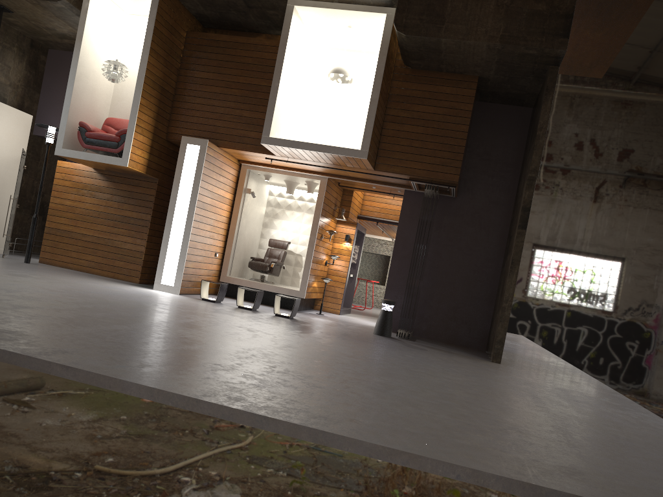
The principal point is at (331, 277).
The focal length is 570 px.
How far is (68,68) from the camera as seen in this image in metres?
13.9

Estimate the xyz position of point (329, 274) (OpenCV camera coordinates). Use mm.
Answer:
(-40, -76, 14141)

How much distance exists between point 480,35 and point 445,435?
7353 millimetres

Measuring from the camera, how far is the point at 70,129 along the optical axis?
11.2 m

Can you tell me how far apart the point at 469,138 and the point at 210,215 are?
5.64 meters

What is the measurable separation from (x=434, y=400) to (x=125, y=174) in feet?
30.1

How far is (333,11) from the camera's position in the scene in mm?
10362

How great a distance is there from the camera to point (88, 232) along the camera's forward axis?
40.1 ft

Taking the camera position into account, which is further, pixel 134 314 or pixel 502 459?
pixel 134 314

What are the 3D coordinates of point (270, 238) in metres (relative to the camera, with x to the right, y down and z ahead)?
(-1.52, -0.97, 14.44)

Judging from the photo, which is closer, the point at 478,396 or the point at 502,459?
the point at 502,459

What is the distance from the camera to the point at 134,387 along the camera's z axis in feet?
12.9

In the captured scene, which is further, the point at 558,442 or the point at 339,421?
the point at 558,442

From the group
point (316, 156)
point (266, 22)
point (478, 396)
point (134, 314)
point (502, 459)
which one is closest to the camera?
point (502, 459)

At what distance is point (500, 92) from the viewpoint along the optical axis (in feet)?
36.8

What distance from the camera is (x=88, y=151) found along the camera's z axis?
38.9 feet

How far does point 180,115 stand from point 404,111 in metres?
4.62

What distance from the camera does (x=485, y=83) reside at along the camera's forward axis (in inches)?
430

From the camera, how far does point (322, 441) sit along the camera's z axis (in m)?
3.63

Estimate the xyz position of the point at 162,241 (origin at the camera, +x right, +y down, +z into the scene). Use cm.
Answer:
(-334, -70, 1132)

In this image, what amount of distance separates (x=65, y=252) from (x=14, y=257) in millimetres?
1395

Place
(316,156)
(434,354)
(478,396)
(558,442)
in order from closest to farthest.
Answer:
(558,442) < (478,396) < (434,354) < (316,156)

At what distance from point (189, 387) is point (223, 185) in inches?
344
